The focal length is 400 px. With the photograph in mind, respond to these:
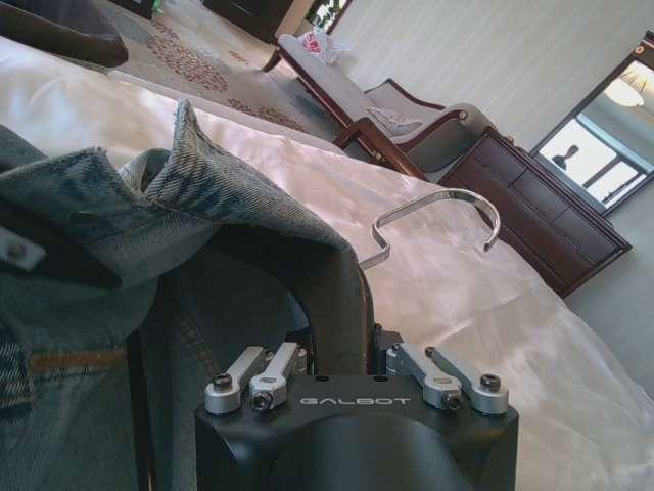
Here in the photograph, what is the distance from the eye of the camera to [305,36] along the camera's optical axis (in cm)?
355.5

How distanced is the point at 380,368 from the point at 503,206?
2.85 metres

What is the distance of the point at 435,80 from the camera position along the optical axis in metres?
3.50

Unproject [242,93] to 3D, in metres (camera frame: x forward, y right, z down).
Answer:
(2.865, -0.570, -1.103)

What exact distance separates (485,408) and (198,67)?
9.895 feet

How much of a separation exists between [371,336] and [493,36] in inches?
147.60

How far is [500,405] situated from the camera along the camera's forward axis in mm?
110

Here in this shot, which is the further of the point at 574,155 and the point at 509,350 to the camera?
the point at 574,155

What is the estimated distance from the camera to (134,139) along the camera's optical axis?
42.0 cm

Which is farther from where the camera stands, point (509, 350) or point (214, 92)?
point (214, 92)

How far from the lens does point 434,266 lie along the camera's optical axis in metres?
0.71

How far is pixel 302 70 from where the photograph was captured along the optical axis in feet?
11.22

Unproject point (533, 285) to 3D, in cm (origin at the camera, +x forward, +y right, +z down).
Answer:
(111.7, 59.5, 10.9)

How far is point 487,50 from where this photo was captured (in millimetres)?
3240

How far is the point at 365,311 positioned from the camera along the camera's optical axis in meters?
0.19

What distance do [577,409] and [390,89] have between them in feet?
11.20

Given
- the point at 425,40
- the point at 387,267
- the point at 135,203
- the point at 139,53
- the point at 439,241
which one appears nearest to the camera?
the point at 135,203

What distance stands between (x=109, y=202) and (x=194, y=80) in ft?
8.67

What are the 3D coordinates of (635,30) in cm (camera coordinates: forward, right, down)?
(268.6, 211.3, -146.4)

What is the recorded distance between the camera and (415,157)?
9.830 ft

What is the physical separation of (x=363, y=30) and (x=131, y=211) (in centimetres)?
433.6

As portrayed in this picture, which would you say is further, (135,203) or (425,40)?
(425,40)

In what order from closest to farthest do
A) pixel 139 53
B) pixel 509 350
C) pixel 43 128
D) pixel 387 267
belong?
1. pixel 43 128
2. pixel 387 267
3. pixel 509 350
4. pixel 139 53
